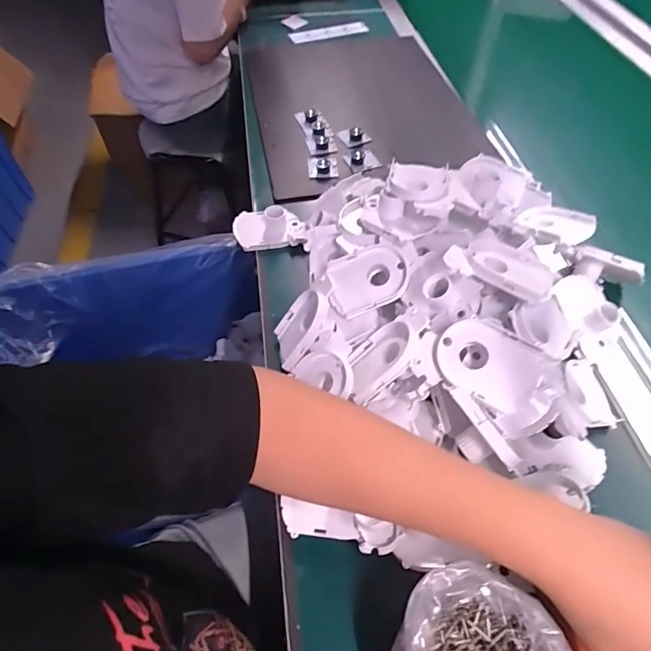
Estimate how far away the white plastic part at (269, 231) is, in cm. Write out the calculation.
Endpoints: (233, 233), (305, 222)
Physical span: about 9.8 cm
Span in pixels = sqrt((305 - 233)^2 + (233 - 222)^2) = 73 px
Focal length: about 440 px
Distance = focal length * physical span / span in pixels = 440 * 9.8 / 73 = 59.1 cm
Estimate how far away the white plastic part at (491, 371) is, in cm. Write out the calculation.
Endpoints: (448, 327), (554, 420)
Physical span: about 12.4 cm
Span in pixels = sqrt((554 - 448)^2 + (420 - 327)^2) = 141 px
Distance = focal length * physical span / span in pixels = 440 * 12.4 / 141 = 38.7 cm
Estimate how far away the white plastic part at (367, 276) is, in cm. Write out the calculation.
Endpoints: (329, 295), (409, 265)
Physical span: about 9.1 cm
Span in pixels = sqrt((409 - 329)^2 + (295 - 265)^2) = 85 px
Distance = focal length * physical span / span in pixels = 440 * 9.1 / 85 = 47.1 cm
